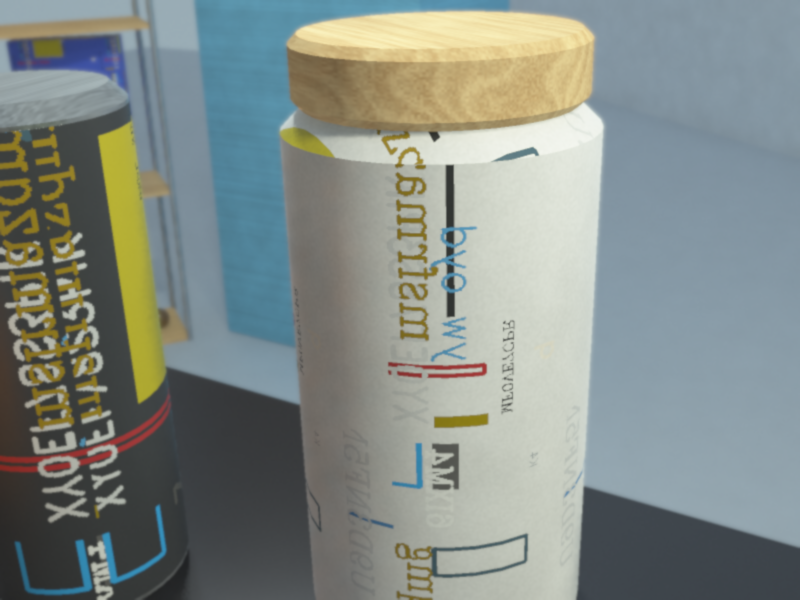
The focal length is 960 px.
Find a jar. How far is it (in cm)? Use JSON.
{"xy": [443, 299], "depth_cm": 18.5}
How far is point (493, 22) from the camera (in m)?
0.204
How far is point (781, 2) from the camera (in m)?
3.116
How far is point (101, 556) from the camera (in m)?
0.239
